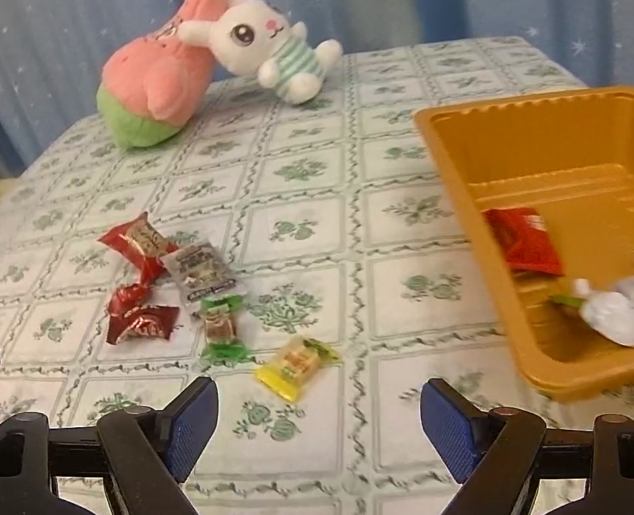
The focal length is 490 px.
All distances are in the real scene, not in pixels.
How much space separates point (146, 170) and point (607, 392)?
0.504 meters

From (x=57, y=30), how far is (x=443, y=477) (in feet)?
3.791

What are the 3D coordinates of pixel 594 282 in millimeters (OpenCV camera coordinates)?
(179, 15, 284)

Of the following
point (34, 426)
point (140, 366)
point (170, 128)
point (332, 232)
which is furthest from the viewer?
point (170, 128)

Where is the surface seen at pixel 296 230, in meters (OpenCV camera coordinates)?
(-0.016, -0.022, 0.392)

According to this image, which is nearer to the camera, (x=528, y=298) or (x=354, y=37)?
(x=528, y=298)

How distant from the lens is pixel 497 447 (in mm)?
77

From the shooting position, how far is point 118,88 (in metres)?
0.537

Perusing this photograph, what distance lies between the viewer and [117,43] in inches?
36.01

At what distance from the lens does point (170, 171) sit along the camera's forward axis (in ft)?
1.718

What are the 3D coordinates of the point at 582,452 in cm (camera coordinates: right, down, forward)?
(4.9, 3.5, 7.6)

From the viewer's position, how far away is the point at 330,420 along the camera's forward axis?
0.830 ft

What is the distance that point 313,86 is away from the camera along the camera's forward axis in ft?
1.833

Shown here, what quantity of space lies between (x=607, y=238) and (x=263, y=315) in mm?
248

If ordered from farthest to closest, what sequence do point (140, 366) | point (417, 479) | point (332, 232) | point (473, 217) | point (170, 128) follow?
point (170, 128) > point (332, 232) > point (140, 366) > point (473, 217) > point (417, 479)

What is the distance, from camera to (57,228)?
485mm

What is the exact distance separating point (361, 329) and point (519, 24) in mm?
667

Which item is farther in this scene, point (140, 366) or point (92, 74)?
point (92, 74)

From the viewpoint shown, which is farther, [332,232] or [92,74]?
[92,74]

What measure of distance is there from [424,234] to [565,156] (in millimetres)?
150

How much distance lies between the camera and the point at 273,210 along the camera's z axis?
1.373 feet

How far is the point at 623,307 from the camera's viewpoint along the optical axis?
0.187 metres

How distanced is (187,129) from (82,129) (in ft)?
0.889
